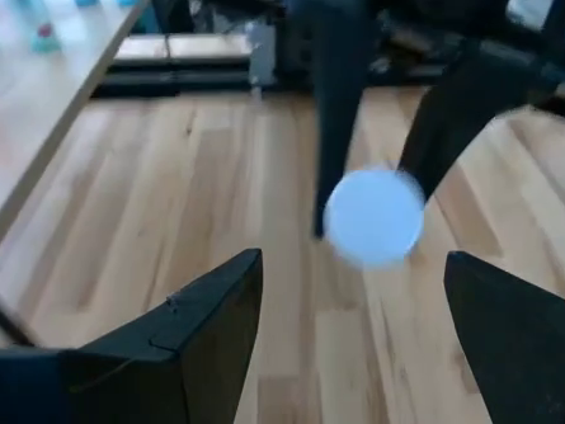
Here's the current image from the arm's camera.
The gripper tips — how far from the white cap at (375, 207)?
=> 17 millimeters.
